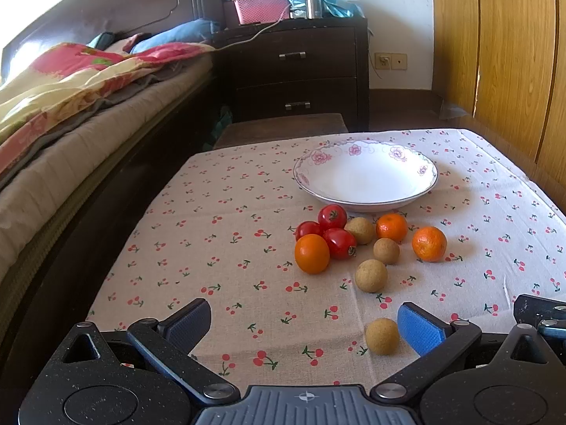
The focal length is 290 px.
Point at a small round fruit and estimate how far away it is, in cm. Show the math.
Location: (370, 275)
Edge pixels: (354, 276), (387, 276)
Apparent span = 387 - 354 = 33 px
Real span ≈ 2.9 cm
Distance from the camera = focal length × real span / apparent span = 290 × 2.9 / 33 = 25.5 cm
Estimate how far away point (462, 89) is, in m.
1.05
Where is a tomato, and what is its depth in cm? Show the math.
Location: (333, 216)
Edge pixels: (317, 219), (346, 214)
Apparent span = √((346 - 317)² + (219 - 214)²) = 29 px
Real span ≈ 3.0 cm
Distance from the camera = focal length × real span / apparent span = 290 × 3.0 / 29 = 30.0 cm
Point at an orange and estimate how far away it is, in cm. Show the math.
Location: (312, 253)
Edge pixels: (312, 234), (312, 274)
Apparent span = 274 - 234 = 40 px
Real span ≈ 3.7 cm
Distance from the camera = focal length × real span / apparent span = 290 × 3.7 / 40 = 26.8 cm
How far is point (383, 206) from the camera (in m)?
0.30
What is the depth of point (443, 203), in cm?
34.2
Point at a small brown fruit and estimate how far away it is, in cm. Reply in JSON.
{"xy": [381, 336], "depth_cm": 19.5}
